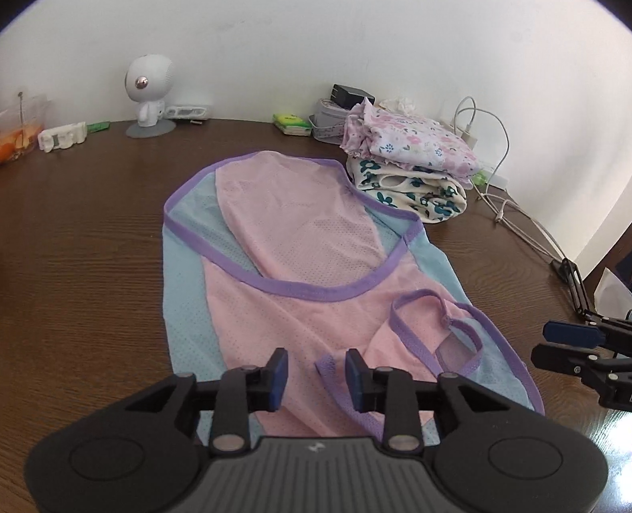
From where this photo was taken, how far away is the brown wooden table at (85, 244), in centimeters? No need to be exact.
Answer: Approx. 21 cm
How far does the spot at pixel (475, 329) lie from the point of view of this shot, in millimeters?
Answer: Approx. 224 mm
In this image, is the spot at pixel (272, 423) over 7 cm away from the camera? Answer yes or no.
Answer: Yes
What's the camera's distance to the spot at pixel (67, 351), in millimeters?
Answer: Approx. 142 mm
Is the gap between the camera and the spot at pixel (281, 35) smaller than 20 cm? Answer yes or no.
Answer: No
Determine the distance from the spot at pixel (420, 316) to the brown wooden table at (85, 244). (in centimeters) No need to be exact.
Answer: Approx. 30 cm
